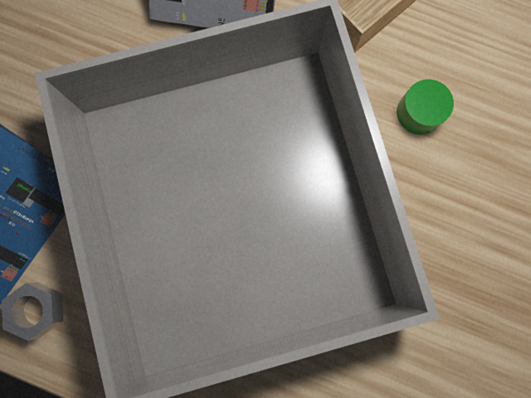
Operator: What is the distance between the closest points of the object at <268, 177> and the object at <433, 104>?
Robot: 4 centimeters
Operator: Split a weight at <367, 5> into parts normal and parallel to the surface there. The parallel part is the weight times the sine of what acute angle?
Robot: 0°
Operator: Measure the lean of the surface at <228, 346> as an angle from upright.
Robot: 89°
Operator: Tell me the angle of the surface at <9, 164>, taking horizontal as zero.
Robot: 31°
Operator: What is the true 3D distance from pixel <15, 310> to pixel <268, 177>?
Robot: 23 centimeters
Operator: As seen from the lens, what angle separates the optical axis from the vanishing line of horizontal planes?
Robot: 82°
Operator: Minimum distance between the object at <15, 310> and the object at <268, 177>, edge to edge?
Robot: 5 centimeters
